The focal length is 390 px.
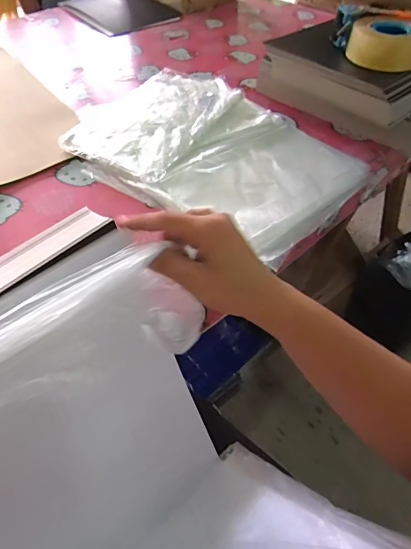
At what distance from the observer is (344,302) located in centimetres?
135.1

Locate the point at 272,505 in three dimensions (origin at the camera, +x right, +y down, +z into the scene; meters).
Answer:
(0.062, 0.217, 0.400)

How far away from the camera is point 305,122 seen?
2.595 feet

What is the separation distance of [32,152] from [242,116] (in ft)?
1.337

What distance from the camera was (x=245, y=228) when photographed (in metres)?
0.590

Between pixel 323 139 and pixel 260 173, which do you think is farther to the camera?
pixel 323 139

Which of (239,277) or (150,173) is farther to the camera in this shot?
(150,173)

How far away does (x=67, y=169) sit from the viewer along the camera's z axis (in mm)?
667

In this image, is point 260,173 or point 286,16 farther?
point 286,16

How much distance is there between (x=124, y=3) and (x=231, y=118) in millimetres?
785

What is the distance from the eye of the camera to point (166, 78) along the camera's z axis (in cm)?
83.8

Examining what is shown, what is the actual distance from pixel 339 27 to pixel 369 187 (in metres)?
0.302

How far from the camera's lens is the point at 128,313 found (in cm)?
29.2

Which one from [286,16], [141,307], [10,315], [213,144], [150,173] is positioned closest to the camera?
[10,315]

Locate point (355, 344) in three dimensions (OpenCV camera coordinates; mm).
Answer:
(120, 54, 334)

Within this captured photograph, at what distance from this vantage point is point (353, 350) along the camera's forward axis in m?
0.335

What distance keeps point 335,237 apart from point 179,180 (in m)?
0.759

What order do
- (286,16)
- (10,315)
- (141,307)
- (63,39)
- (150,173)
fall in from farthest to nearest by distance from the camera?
1. (286,16)
2. (63,39)
3. (150,173)
4. (141,307)
5. (10,315)

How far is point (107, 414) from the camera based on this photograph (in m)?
0.424

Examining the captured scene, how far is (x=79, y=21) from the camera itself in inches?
43.67

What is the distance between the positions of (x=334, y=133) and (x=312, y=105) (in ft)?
0.236

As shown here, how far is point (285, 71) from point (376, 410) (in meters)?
0.643

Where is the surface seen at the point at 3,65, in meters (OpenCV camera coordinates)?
(-0.517, -0.536, 0.923)
